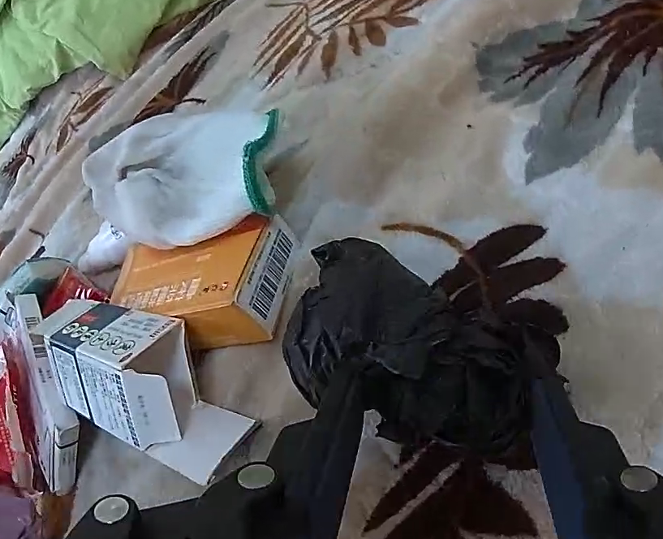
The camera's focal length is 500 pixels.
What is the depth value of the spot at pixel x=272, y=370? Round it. Approx. 7in
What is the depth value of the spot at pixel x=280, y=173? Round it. Approx. 10in
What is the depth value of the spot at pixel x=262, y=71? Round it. Approx. 12in
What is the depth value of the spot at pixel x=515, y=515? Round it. Approx. 4in
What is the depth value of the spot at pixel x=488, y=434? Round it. Approx. 4in
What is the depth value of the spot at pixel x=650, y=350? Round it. Approx. 4in
